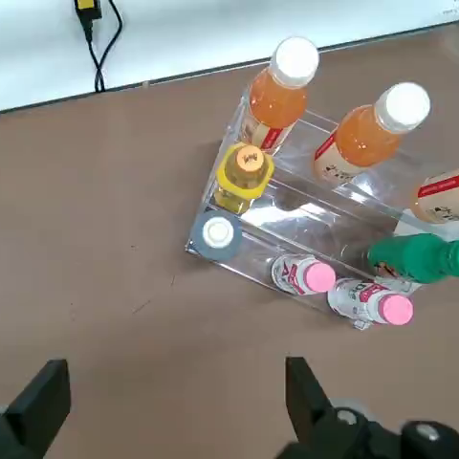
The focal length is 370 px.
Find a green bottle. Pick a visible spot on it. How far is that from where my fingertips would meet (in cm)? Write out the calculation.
Where the fingertips would meet: pixel (180, 360), depth ≈ 15.6 cm
Green bottle: pixel (422, 258), depth ≈ 45.5 cm
Forward = object depth - fingertip depth = 45.5 - 15.6 = 29.9 cm
Right of the fingertips ≈ 28.2 cm
Down from the fingertips ≈ -2.0 cm
Total distance = √(forward² + right² + down²) = √(29.9² + 28.2² + (-2.0)²) = 41.1 cm
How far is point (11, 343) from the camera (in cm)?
67.9
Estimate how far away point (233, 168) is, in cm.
40.0
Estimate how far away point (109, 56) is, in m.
0.72
